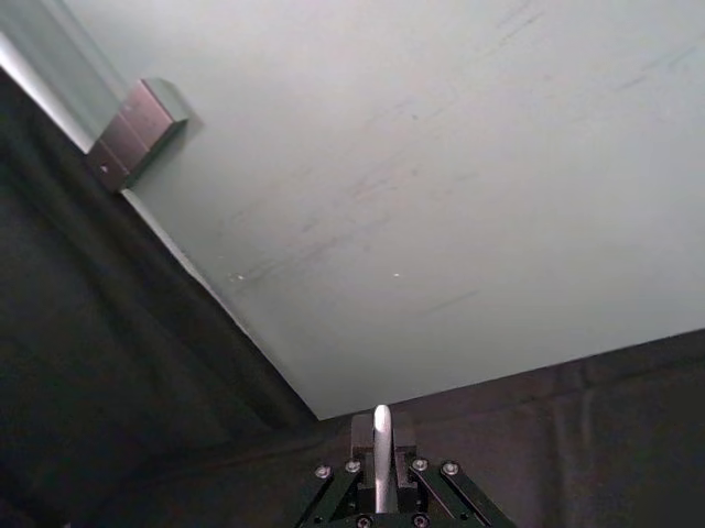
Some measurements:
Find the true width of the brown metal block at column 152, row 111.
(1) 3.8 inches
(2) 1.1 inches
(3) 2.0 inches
1
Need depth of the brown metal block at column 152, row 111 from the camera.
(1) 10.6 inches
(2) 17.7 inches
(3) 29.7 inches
3
